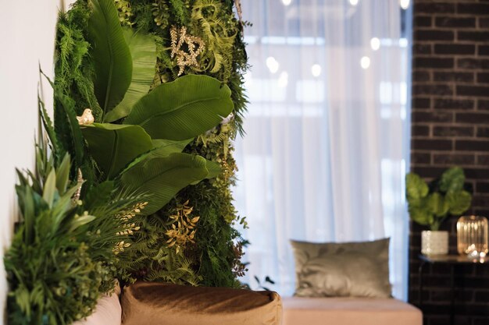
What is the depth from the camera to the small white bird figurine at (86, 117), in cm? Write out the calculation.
Edge pixels: (76, 117), (94, 117)
Real size parallel to the image plane: about 6.9 cm
Apparent size = 94 - 76 = 18 px
Focal length: about 720 px
Distance from the camera = focal length * real size / apparent size = 720 * 6.9 / 18 = 276.0 cm
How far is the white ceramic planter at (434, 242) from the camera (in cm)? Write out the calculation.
Edge pixels: (421, 242), (448, 242)
Real size parallel to the image plane: about 21.1 cm
Apparent size = 448 - 421 = 27 px
Distance from the camera = focal length * real size / apparent size = 720 * 21.1 / 27 = 562.7 cm
